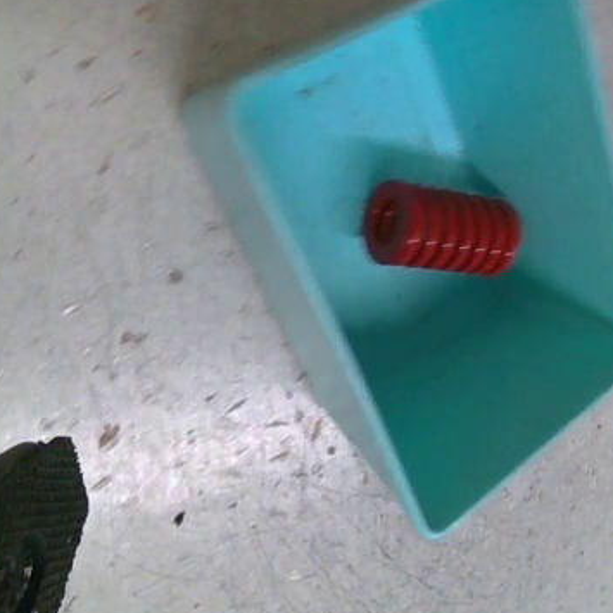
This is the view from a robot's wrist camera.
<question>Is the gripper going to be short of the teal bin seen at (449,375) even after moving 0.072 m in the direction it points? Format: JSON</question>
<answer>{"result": true}</answer>
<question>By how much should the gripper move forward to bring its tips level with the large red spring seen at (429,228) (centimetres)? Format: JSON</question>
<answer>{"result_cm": 13.0}</answer>
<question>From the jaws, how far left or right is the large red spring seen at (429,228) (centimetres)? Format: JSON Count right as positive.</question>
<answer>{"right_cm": 1.6}</answer>
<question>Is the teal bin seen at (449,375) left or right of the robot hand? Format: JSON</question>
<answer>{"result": "right"}</answer>
